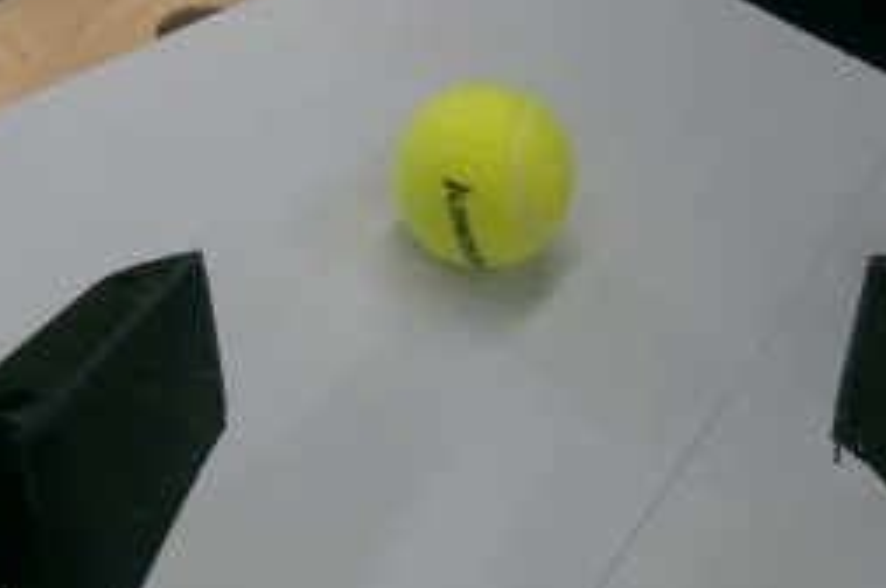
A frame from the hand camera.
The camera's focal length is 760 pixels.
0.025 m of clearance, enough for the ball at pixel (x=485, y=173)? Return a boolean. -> false
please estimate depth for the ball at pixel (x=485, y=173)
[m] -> 0.253 m
